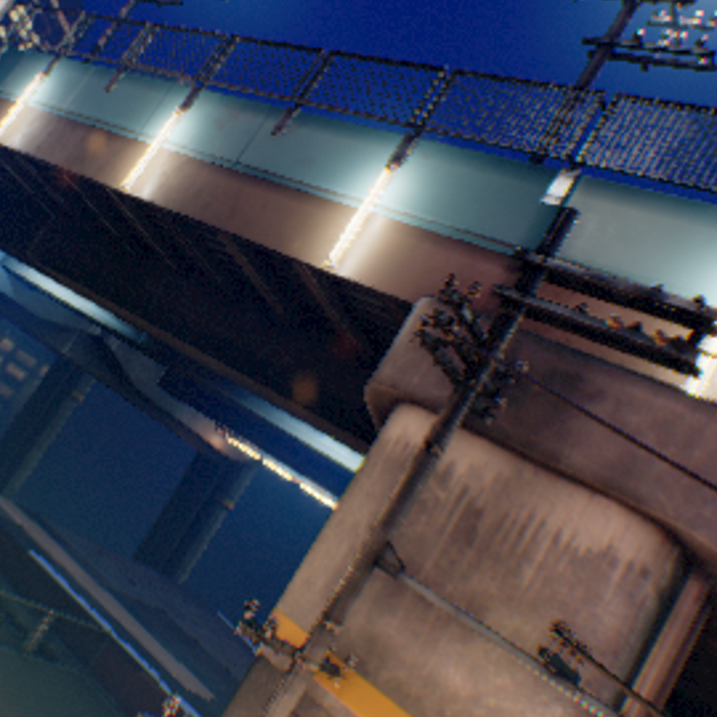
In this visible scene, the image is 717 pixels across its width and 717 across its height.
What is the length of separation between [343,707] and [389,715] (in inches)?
19.2

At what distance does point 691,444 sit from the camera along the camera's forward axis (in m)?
9.22

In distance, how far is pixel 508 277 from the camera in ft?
38.3

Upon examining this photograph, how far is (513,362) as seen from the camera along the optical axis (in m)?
10.2

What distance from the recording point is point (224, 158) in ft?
48.3

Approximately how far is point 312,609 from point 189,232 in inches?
334

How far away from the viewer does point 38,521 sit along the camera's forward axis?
34428 mm

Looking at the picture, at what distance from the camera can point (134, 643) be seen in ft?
88.8

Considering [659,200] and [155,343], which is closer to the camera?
[659,200]

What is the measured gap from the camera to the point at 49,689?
18.4 metres

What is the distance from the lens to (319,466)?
3466 centimetres

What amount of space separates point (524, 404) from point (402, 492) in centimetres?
235

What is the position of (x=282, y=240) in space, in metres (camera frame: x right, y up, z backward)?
(-1.27, 1.92, -13.40)

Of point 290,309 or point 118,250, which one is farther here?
point 118,250

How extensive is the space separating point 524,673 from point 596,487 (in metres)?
1.91

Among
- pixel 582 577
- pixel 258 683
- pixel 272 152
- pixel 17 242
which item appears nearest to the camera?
pixel 582 577

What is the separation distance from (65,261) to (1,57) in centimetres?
550

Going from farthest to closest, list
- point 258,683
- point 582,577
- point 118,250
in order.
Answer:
1. point 118,250
2. point 258,683
3. point 582,577

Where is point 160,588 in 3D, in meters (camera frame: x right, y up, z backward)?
(-9.45, -10.44, -39.92)

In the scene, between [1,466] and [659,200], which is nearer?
[659,200]

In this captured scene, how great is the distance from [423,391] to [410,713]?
3364 millimetres

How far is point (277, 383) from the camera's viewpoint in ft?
54.2

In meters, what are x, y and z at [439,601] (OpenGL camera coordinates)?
(0.58, -1.98, -7.77)
